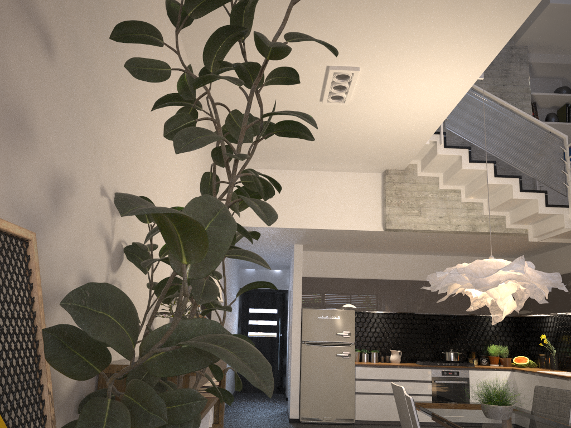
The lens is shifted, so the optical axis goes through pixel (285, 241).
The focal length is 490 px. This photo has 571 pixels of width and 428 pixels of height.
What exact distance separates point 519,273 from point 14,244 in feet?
12.3

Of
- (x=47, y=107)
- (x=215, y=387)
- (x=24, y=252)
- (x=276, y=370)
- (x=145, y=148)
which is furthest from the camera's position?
(x=276, y=370)

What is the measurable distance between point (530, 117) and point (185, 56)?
418 centimetres

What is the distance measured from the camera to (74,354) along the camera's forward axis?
1107mm

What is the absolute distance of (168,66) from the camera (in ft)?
5.38

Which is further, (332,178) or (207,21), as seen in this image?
(332,178)

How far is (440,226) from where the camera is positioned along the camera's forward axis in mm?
6562

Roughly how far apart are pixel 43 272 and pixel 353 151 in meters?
4.85

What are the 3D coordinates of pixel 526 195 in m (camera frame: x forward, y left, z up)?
(5.78, -2.82, 0.53)

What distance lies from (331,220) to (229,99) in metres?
2.50

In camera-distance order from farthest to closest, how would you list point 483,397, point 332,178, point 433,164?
1. point 332,178
2. point 433,164
3. point 483,397

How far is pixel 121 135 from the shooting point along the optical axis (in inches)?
96.8

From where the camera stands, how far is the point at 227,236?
42.2 inches

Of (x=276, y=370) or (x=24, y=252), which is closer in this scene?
(x=24, y=252)

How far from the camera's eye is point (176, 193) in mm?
3835

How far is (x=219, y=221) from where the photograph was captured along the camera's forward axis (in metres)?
1.09

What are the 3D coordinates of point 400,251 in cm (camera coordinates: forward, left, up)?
(831, -193, -18)

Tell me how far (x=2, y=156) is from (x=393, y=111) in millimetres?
4163

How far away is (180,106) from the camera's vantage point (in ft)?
12.7

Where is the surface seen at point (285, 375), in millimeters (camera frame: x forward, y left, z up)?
(10883, 6, -2971)

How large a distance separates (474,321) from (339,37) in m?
6.15

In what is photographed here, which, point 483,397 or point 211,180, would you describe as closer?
point 211,180

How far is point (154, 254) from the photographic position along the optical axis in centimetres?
319
